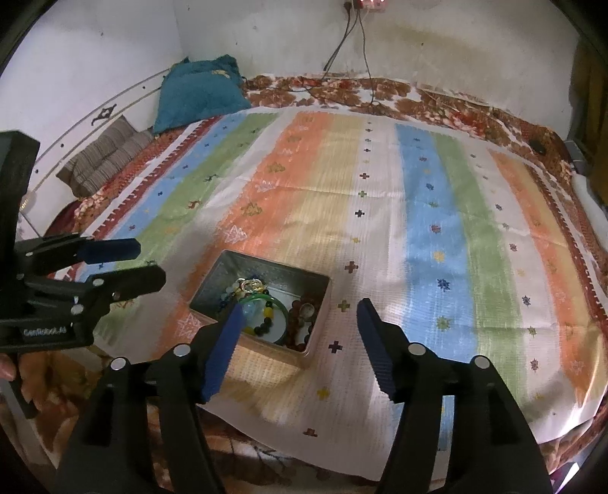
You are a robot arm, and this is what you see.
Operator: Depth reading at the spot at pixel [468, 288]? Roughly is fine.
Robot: 283 millimeters
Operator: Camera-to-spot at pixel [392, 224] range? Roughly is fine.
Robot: 366 millimeters
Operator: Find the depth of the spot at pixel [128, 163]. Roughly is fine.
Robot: 600 millimeters
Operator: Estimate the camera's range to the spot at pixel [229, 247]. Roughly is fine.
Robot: 354 millimeters
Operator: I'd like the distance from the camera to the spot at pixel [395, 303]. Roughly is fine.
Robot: 277 millimeters
